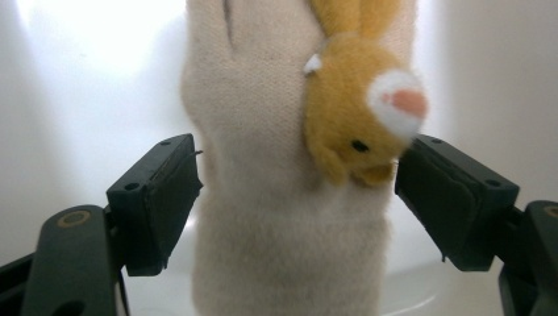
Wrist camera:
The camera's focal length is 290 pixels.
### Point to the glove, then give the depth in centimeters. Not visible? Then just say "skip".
(283, 198), 9.1 cm

